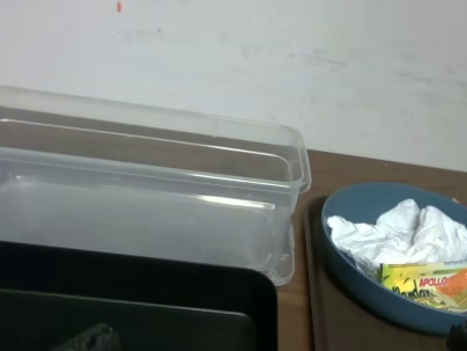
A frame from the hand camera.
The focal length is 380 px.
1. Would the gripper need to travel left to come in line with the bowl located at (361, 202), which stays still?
No.
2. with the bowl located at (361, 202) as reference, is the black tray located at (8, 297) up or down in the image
down
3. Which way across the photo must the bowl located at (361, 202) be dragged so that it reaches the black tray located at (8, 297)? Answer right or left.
left
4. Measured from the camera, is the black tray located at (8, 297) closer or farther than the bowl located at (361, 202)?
closer
